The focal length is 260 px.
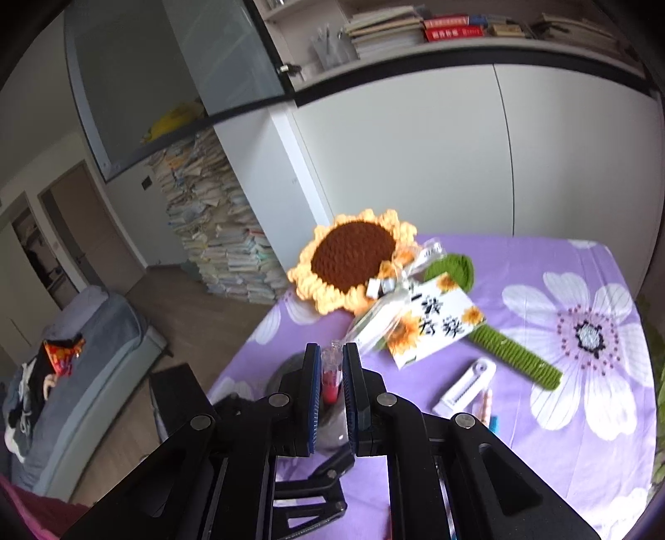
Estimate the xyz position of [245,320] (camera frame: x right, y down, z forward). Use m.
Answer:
(-0.460, 0.199, 1.326)

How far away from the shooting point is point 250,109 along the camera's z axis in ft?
1.494

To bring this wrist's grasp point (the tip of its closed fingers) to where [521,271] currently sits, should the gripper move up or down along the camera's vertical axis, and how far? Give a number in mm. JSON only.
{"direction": "up", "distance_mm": 54}

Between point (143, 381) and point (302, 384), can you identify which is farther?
point (143, 381)

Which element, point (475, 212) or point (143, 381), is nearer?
point (475, 212)

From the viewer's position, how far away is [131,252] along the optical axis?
2.898 m

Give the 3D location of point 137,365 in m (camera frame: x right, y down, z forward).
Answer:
(-1.072, 0.453, 1.073)

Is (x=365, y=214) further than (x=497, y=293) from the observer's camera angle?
Yes

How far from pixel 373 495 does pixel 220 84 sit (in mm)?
861

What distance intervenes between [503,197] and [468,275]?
345 mm

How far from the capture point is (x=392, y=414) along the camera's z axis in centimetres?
7.1

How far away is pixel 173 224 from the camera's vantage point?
52.26 inches

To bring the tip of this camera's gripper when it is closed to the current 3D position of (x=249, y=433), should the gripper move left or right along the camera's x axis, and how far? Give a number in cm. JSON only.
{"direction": "left", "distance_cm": 2.4}

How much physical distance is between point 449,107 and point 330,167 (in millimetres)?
357

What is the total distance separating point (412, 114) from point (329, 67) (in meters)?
0.253

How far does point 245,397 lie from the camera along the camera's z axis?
0.298 metres

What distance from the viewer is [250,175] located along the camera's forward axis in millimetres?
709

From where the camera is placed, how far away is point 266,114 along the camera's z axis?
54.2 cm

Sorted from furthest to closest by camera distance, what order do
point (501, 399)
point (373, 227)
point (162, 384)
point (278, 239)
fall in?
1. point (278, 239)
2. point (373, 227)
3. point (501, 399)
4. point (162, 384)

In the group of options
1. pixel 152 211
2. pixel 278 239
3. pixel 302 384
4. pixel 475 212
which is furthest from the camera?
pixel 152 211

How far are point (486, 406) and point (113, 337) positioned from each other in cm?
150.4

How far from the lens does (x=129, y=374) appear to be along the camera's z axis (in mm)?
1023

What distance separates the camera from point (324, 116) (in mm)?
551

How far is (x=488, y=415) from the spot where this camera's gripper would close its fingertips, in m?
0.168

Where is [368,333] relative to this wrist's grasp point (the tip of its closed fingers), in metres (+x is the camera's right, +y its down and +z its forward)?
(0.039, 0.015, 0.133)

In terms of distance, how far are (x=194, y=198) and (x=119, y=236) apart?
2900mm

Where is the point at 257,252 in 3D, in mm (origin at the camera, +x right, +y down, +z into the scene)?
(-334, -142, 1127)
